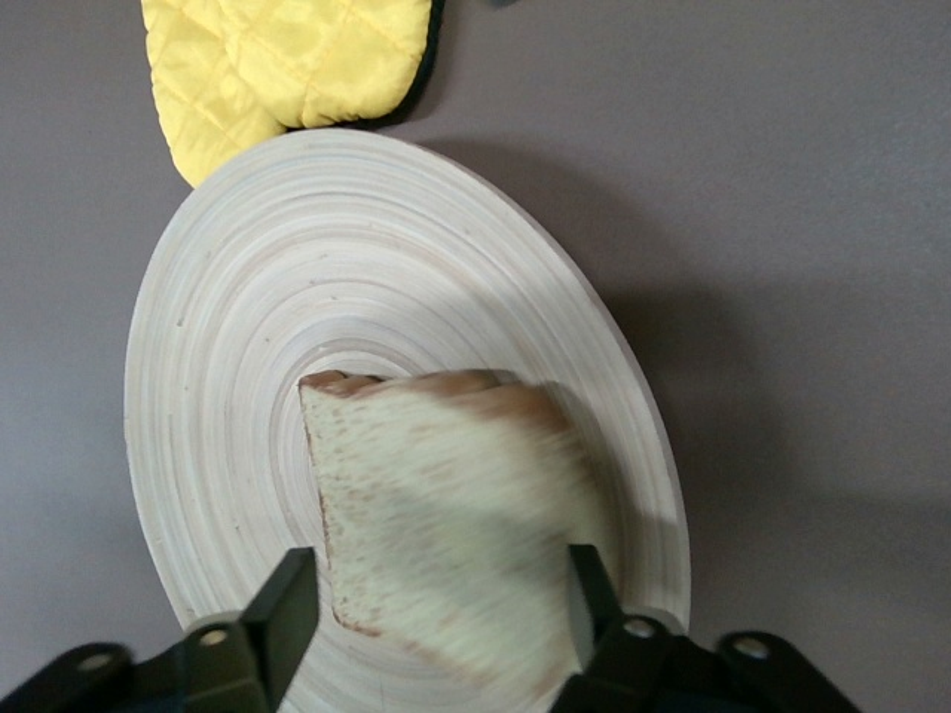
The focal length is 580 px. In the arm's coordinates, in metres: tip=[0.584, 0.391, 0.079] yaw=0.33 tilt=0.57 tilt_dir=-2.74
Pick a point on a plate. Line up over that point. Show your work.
Plate: at (342, 248)
Going straight down, the gripper lands at: (495, 527)
Error right in the picture ≈ -0.083 m
Error up in the picture ≈ 0.093 m
Picture right, in the arm's axes = (cos(yaw), sin(yaw)) = (cos(0.33), sin(0.33)) = (0.946, 0.324)
Picture up, in the arm's axes = (-sin(yaw), cos(yaw)) = (-0.324, 0.946)
Move = error right · picture right + error up · picture up = -0.083 · (0.946, 0.324) + 0.093 · (-0.324, 0.946) = (-0.109, 0.061) m
New position = tip + move = (0.584, 0.391) + (-0.109, 0.061) = (0.475, 0.452) m
Distance to move = √((-0.109)² + 0.061²) = 0.125 m
Lined up to begin with (within 0.02 m)? 0.125 ≥ 0.02, so no
